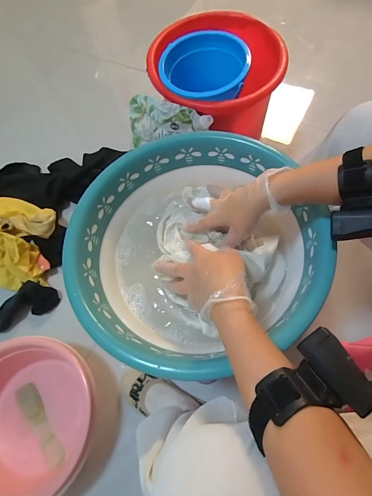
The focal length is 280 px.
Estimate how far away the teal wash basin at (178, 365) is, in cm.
43.4
